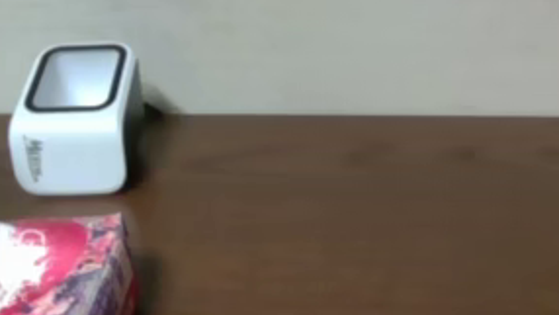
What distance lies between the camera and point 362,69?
59.7cm

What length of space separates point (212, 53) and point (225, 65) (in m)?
0.017

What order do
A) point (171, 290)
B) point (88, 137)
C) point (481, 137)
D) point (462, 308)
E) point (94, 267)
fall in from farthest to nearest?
point (481, 137), point (88, 137), point (171, 290), point (462, 308), point (94, 267)

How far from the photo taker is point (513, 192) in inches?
18.66

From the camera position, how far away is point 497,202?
46.3cm

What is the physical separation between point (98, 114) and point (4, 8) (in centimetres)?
21.1

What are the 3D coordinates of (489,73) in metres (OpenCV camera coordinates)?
(0.192, -0.076, 0.586)

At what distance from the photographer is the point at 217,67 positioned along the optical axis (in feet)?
2.009

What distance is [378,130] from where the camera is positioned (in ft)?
1.908

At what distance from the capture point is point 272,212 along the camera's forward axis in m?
0.464

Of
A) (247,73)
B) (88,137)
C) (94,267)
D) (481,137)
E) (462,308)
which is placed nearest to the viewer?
(94,267)

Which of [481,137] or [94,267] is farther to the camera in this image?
[481,137]

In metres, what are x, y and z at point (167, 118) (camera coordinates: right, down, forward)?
(-0.111, -0.038, 0.632)

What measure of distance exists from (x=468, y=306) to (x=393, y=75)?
28.5cm

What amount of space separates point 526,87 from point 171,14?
13.14 inches

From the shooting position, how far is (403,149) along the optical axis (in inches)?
21.51

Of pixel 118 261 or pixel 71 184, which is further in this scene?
pixel 71 184

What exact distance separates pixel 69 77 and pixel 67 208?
0.109 m

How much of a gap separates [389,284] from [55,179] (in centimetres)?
26.9

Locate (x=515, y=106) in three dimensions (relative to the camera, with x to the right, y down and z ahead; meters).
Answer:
(0.220, -0.047, 0.596)

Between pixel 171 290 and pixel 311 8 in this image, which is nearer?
pixel 171 290

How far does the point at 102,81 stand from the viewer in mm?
511

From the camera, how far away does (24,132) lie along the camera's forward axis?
476mm
